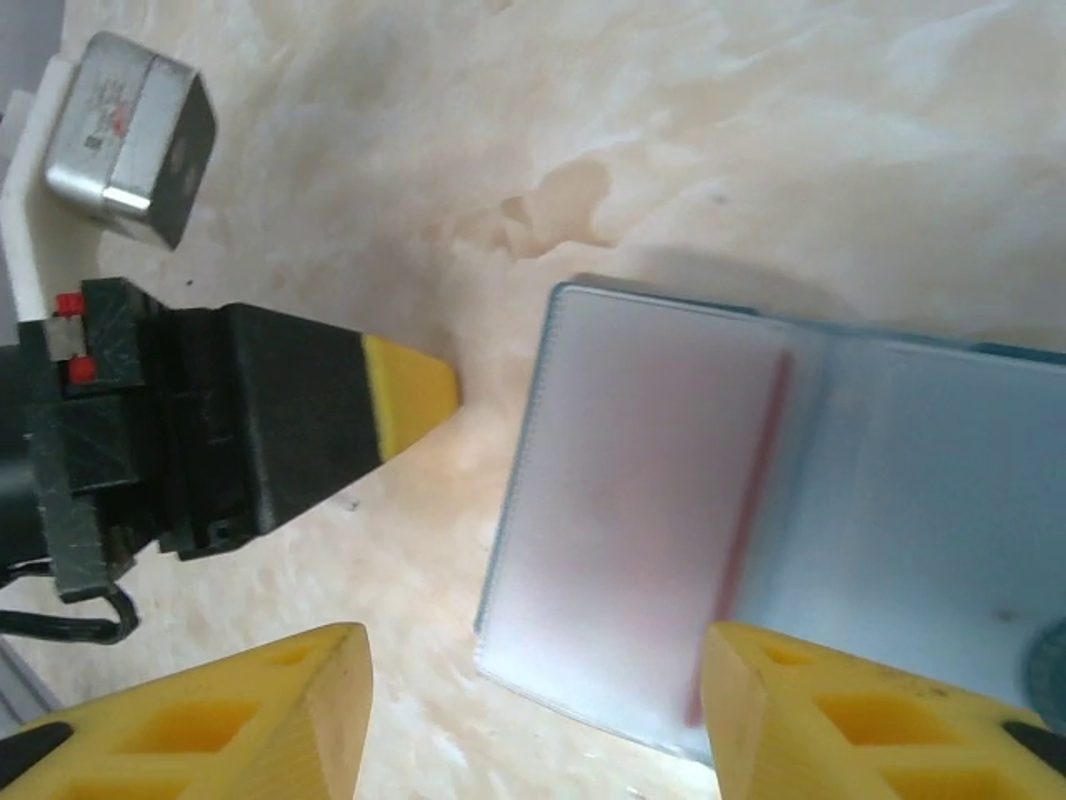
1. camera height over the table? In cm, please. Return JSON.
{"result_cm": 15.0}
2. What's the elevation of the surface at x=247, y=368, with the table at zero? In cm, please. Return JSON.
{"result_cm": 6.6}
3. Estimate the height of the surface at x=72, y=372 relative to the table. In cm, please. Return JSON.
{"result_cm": 10.3}
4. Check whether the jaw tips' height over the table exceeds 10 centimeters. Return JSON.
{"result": false}
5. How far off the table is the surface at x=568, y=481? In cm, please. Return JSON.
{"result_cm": 1.6}
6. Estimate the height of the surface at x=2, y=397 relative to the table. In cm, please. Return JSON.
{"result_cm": 10.9}
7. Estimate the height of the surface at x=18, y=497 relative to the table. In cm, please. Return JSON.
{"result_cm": 10.5}
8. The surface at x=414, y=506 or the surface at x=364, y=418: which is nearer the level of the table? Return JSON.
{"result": "surface at x=414, y=506"}
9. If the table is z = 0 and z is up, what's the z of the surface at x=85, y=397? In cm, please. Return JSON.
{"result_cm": 10.2}
